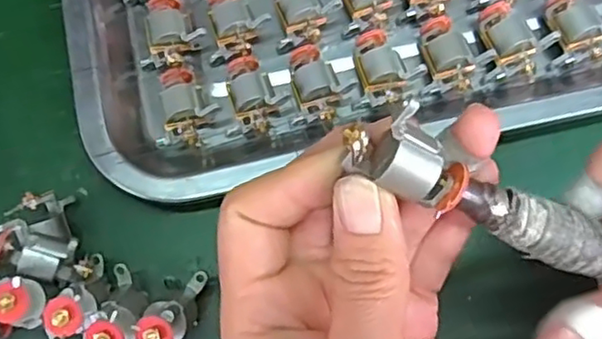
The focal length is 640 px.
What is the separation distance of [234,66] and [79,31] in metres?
0.068

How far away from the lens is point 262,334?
6.71 inches

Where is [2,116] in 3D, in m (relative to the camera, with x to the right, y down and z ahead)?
(-0.134, -0.024, 0.290)

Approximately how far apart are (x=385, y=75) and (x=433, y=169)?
11.1 cm

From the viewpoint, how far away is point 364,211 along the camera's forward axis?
6.47 inches

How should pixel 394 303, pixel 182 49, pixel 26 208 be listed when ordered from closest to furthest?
pixel 394 303 → pixel 26 208 → pixel 182 49

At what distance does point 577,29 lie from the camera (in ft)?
0.874

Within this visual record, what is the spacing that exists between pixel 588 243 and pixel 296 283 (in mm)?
80

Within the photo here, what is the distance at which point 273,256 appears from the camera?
17.8 cm

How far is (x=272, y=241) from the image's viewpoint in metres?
0.178

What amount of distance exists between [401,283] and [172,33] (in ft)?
0.533

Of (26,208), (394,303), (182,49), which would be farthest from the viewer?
(182,49)

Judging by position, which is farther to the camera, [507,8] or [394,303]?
[507,8]

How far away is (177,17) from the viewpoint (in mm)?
277

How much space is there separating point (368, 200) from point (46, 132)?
0.593ft

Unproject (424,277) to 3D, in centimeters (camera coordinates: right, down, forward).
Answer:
(3.7, 3.2, 19.2)

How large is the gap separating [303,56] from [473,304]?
12.4 cm

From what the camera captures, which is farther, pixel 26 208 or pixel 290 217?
pixel 26 208

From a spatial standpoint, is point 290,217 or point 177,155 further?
point 177,155

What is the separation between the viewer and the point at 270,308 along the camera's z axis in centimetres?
17.2

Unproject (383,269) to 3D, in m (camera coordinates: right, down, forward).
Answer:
(0.021, 0.025, 0.161)

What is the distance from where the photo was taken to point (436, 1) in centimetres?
27.3

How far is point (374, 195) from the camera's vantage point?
0.163m
